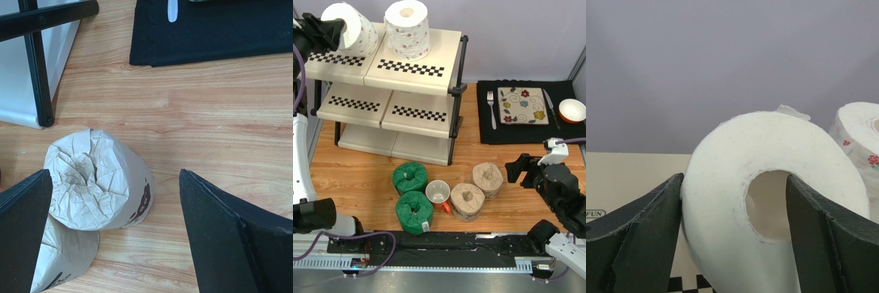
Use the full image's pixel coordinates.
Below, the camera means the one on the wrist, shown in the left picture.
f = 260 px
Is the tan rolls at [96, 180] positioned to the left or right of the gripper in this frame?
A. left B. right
A.
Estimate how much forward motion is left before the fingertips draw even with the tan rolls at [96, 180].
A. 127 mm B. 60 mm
B.
